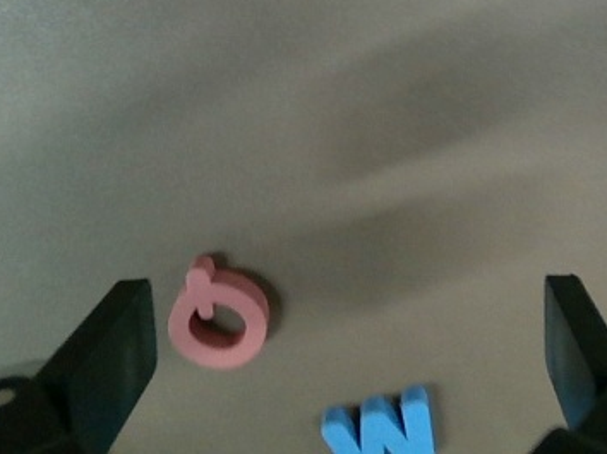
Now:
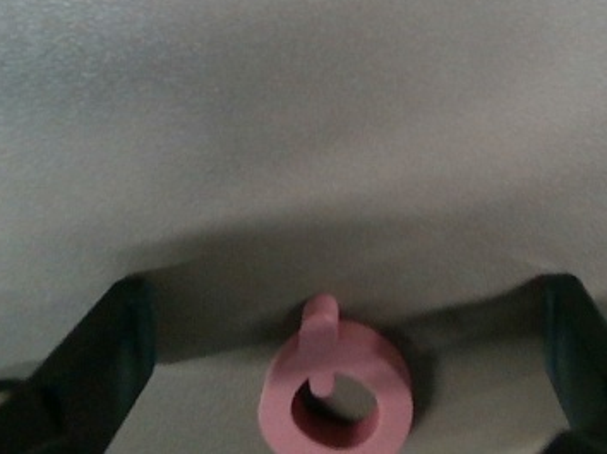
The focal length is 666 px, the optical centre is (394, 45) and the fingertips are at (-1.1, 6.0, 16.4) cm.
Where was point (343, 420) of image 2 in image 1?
[228, 332]
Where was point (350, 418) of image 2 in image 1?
[233, 331]
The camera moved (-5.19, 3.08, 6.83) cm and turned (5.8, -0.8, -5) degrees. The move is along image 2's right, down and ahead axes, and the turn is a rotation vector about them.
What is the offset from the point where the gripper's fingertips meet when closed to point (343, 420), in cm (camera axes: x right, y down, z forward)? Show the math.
Same point in image 1: (228, 332)
Lens distortion: small
Without the rotation = (228, 332) rotated by (-5.8, 0.8, 5) degrees = (201, 398)
Disparity in x = 201 - 343 = -142 px
Pixels from centre = 201 - 394 = -193 px
Depth = (focal length · move right - pixels from centre · move ahead) / disparity = (666 · (-5.19) - (-193) · 6.83) / (-142) = (-3456.54 - (-1318.19)) / (-142) = -2138.35 / (-142) = 15.1 cm
Right of the camera = (x - centre x) · depth / focal length = (343 - 394) · 15.1 / 666 = -1.2 cm
Down from the camera = (y - centre y) · depth / focal length = (420 - 45) · 15.1 / 666 = 8.5 cm
Offset = (right, down, depth) - fingertips = (-1.2, 8.5, 15.1) - (-1.1, 6.0, 16.4) = (-0.1, 2.5, -1.3) cm
Between the fingers? no
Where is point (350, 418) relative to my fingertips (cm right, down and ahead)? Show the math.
Same point in image 1: (233, 331)
Lens distortion: small
Without the rotation = (233, 331) rotated by (-5.8, 0.8, 5) degrees = (207, 398)
Disparity in x = 207 - 350 = -143 px
Pixels from centre = 207 - 394 = -187 px
Depth = (focal length · move right - pixels from centre · move ahead) / disparity = (666 · (-5.19) - (-187) · 6.83) / (-143) = (-3456.54 - (-1277.21)) / (-143) = -2179.33 / (-143) = 15.2 cm
Right of the camera = (x - centre x) · depth / focal length = (350 - 394) · 15.2 / 666 = -1.0 cm
Down from the camera = (y - centre y) · depth / focal length = (418 - 45) · 15.2 / 666 = 8.5 cm
Offset = (right, down, depth) - fingertips = (-1.0, 8.5, 15.2) - (-1.1, 6.0, 16.4) = (0.1, 2.5, -1.2) cm
Between the fingers? no
